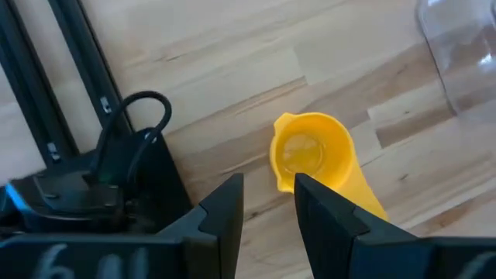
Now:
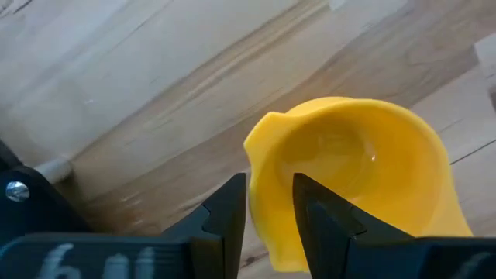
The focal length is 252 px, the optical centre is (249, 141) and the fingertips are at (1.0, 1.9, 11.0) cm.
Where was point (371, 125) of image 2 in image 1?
[323, 133]
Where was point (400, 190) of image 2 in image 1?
[336, 164]
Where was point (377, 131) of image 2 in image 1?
[326, 137]
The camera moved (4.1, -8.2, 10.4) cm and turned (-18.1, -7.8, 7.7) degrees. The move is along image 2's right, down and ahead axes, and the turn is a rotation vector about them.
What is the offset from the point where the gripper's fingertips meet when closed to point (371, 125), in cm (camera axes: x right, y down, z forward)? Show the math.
Same point in image 1: (323, 133)
Lens distortion: small
With the camera's turn undone = (323, 133) rotated by (18.1, 7.8, -7.7) degrees = (361, 33)
Parallax in y = 33 − 125 = -92 px
Pixels from centre = 33 − 141 = -108 px
Depth = (focal length × move down − pixels from centre × move ahead) / parallax = (252 × (-8.2) − (-108) × 10.4) / (-92) = (-2066.4 − (-1123.2)) / (-92) = -943.2 / (-92) = 10.3 cm
Right of the camera = (x − centre x) × depth / focal length = (371 − 249) × 10.3 / 252 = 5.0 cm
Down from the camera = (y − centre y) × depth / focal length = (125 − 141) × 10.3 / 252 = -0.7 cm
Offset = (right, down, depth) − fingertips = (5.0, -0.7, 10.3) − (1.0, 1.9, 11.0) = (4.0, -2.6, -0.7) cm
Is that point where the fingertips would close? no
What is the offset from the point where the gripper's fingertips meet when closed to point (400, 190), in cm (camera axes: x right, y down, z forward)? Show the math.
Same point in image 1: (336, 164)
Lens distortion: small
With the camera's turn undone = (336, 164) rotated by (18.1, 7.8, -7.7) degrees = (377, 67)
Parallax in y = 67 − 190 = -123 px
Pixels from centre = 67 − 141 = -74 px
Depth = (focal length × move down − pixels from centre × move ahead) / parallax = (252 × (-8.2) − (-74) × 10.4) / (-123) = (-2066.4 − (-769.6)) / (-123) = -1296.8 / (-123) = 10.5 cm
Right of the camera = (x − centre x) × depth / focal length = (400 − 249) × 10.5 / 252 = 6.3 cm
Down from the camera = (y − centre y) × depth / focal length = (190 − 141) × 10.5 / 252 = 2.0 cm
Offset = (right, down, depth) − fingertips = (6.3, 2.0, 10.5) − (1.0, 1.9, 11.0) = (5.3, 0.1, -0.5) cm
Is that point where the fingertips would close? no
